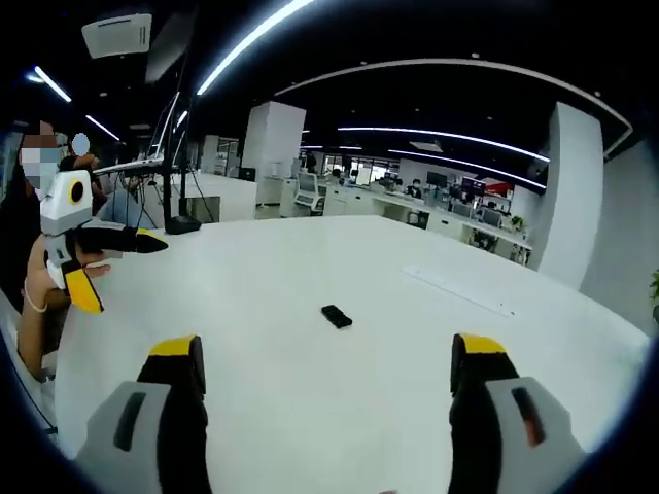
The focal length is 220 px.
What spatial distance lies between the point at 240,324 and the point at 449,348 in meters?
0.27

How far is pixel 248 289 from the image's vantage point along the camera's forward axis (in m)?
0.30

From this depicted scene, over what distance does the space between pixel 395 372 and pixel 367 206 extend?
2711 mm

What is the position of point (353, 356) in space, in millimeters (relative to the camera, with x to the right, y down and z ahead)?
(27, 123, 214)

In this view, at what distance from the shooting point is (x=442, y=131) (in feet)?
12.31

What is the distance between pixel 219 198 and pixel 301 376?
6.485 feet

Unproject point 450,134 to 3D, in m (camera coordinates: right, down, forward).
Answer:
(2.598, -2.366, 3.670)

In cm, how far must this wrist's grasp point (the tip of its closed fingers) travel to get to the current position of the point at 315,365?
9.9

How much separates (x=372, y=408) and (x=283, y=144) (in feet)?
16.49

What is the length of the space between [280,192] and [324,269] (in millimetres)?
4486

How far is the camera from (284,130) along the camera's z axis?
4.35 m

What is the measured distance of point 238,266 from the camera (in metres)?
0.36

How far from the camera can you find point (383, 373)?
19.3cm

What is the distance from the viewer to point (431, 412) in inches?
5.54

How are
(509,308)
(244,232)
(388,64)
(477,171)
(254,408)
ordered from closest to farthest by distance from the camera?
1. (254,408)
2. (509,308)
3. (244,232)
4. (388,64)
5. (477,171)

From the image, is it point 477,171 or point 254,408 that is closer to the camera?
point 254,408

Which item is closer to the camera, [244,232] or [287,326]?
[287,326]

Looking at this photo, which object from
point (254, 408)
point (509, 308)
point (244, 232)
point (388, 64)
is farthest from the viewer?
point (388, 64)

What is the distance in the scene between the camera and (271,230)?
0.59 meters

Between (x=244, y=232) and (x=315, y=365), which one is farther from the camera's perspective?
(x=244, y=232)

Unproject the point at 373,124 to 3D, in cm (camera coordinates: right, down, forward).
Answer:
(109.1, -299.0, 469.7)

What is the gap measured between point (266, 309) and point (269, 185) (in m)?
4.57

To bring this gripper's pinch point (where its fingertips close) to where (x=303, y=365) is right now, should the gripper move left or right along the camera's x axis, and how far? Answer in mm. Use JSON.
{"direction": "left", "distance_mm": 37}

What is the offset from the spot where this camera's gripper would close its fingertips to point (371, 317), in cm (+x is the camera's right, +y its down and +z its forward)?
(4.8, 4.7, 16.0)

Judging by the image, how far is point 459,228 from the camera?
2095mm

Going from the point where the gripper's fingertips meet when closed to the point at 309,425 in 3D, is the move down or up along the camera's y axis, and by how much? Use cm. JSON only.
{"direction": "down", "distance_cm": 9.1}

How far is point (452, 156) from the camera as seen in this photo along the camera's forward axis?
4583 millimetres
